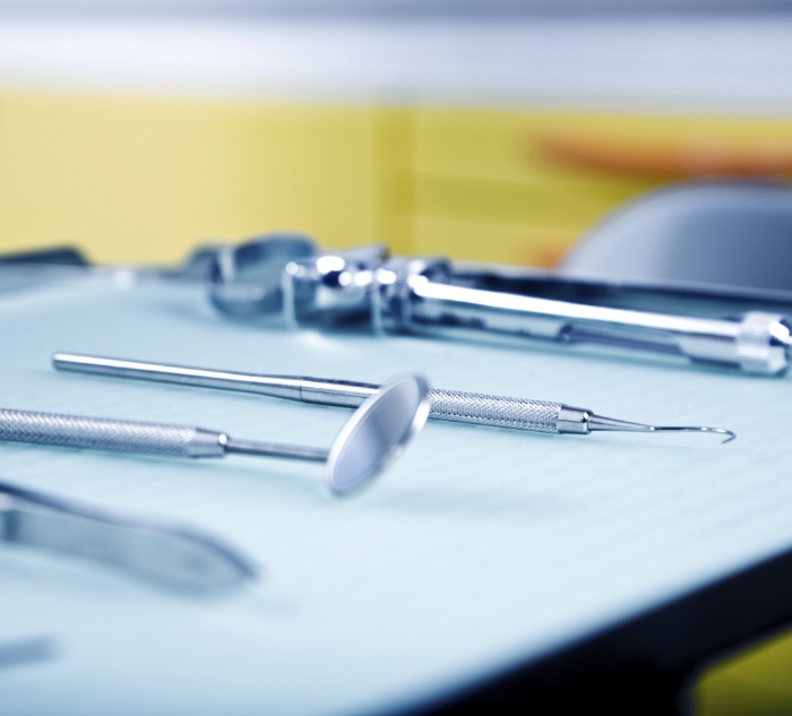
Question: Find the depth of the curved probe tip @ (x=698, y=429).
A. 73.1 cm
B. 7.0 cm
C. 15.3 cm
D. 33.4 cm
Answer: D

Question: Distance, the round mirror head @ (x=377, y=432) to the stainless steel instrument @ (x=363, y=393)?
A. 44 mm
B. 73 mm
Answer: A

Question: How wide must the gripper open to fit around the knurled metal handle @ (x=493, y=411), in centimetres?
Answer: 0.5 cm

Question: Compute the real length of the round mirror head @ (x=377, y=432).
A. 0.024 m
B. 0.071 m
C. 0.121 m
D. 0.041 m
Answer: A

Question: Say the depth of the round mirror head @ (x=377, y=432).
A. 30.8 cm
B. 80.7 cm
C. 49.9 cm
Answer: A

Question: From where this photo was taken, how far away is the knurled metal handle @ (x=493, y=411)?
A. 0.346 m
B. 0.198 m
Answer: A

